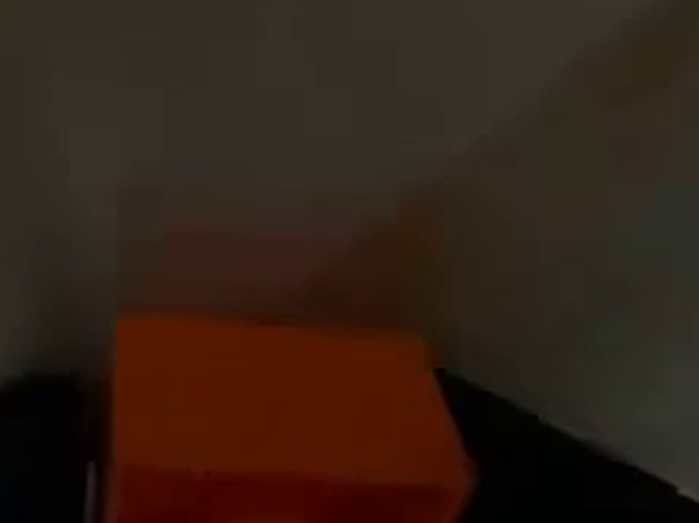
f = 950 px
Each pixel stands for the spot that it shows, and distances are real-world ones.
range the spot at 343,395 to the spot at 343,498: 1.0cm.
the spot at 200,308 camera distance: 9.7cm.
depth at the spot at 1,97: 7.9cm.
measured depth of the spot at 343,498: 8.4cm.
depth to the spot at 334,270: 9.7cm.
